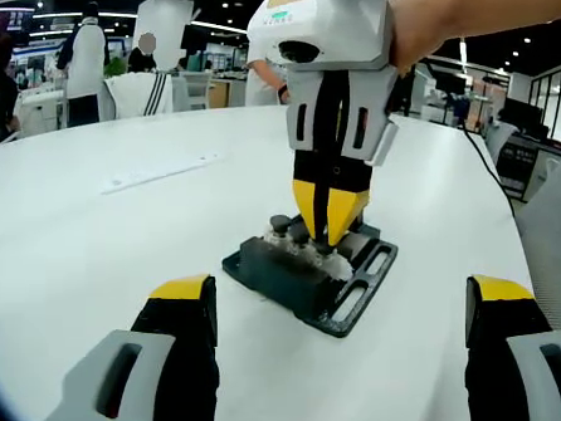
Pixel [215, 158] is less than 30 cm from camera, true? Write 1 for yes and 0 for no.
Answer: 0
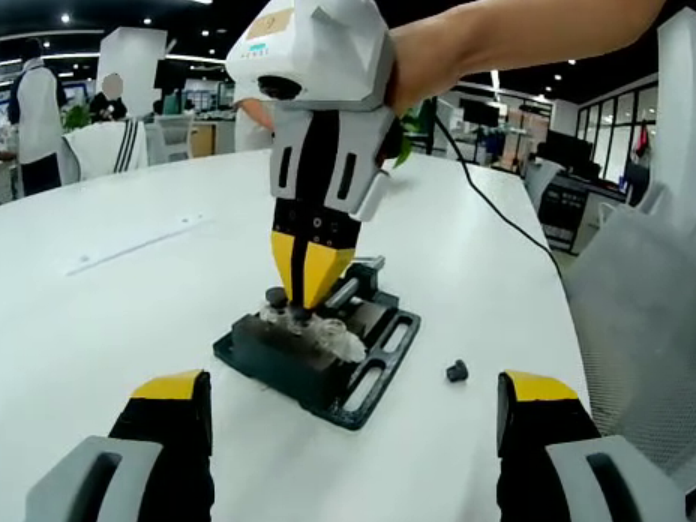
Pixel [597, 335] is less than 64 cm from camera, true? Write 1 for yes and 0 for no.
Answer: 1
